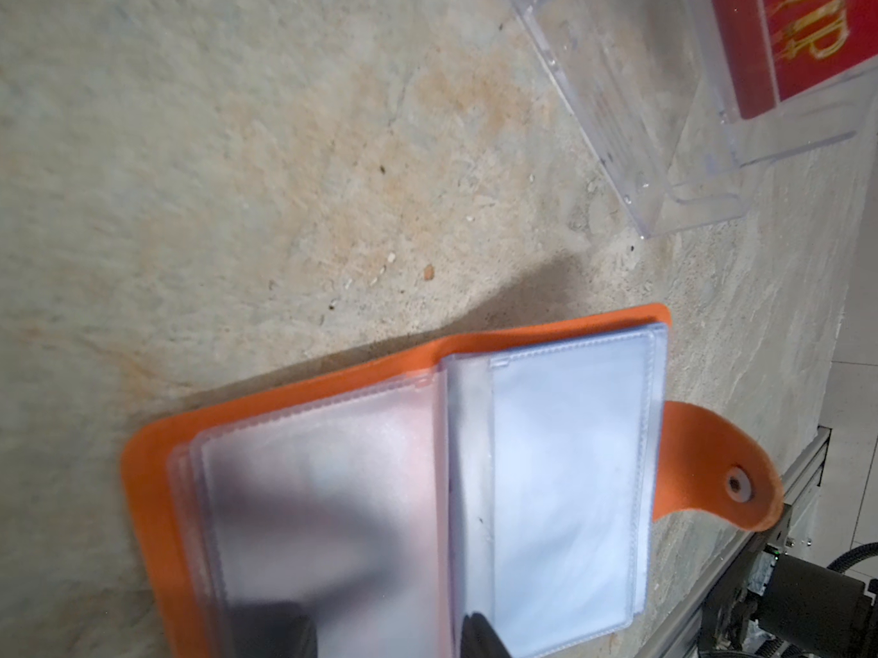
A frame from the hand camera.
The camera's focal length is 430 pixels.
Input: how far up or down should you move the gripper, in its own frame, to line up on the red credit card? I need it in inches. Leave out the unit. Positive means down.
Output: -4.7
Input: Exercise: find the lateral displacement from the fingertips to the bare orange cover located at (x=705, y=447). I need it in inches. Leave out the unit. Use signs: + is right.
Output: 3.9
Input: Would a move to the left bring the gripper in line with the red credit card? Yes or no?
Output: no
